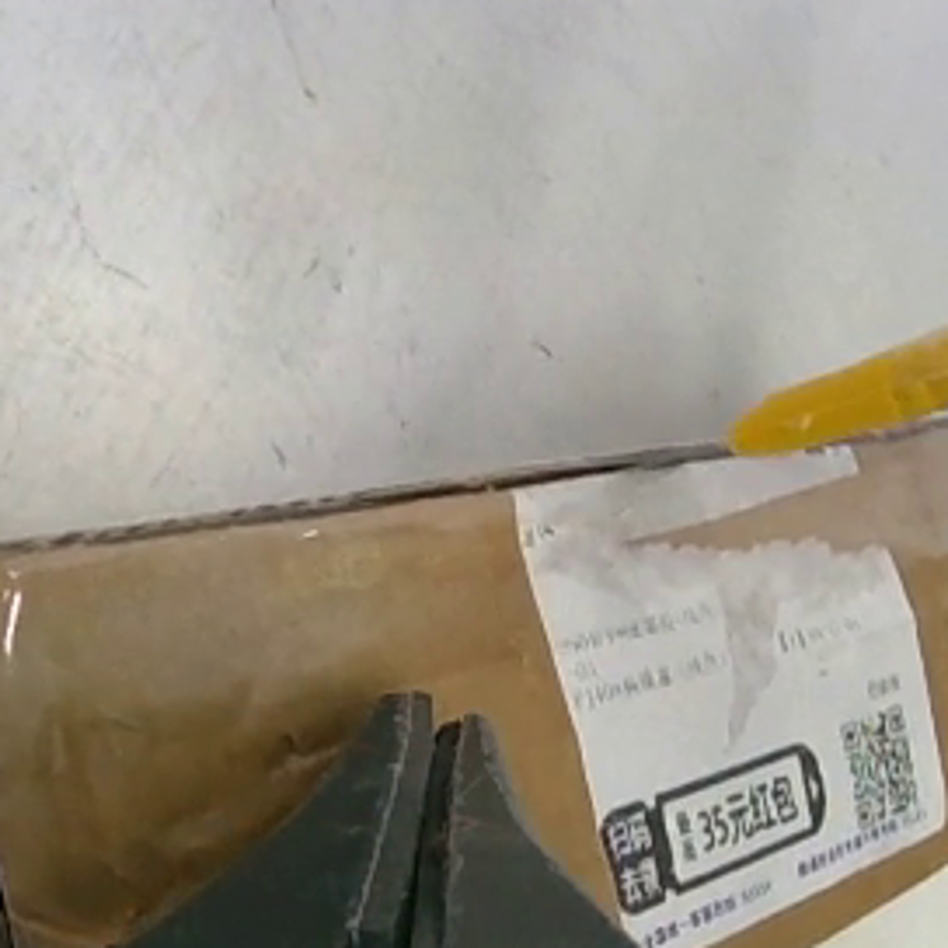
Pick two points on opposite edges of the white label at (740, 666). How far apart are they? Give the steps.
Actual size ≈ 6.0 cm
Endpoints: (688, 467), (801, 898)
Size in pixels = √((801 − 688)² + (898 − 467)²) = 446 px
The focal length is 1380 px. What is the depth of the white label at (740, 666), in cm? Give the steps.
Distance from the camera = focal length × actual size ÷ size in pixels = 1380 × 6.0 ÷ 446 = 18.6 cm
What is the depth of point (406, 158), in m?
0.267
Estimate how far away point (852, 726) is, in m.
0.196
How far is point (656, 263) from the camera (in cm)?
31.2
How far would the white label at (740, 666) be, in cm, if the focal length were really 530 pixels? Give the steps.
Distance from the camera = focal length × actual size ÷ size in pixels = 530 × 6.0 ÷ 446 = 7.1 cm
